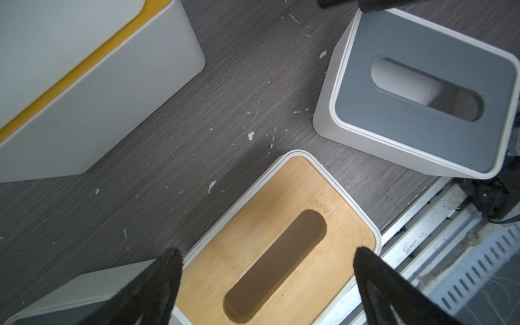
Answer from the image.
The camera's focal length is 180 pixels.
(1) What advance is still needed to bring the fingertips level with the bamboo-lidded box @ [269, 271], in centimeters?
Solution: 3.7 cm
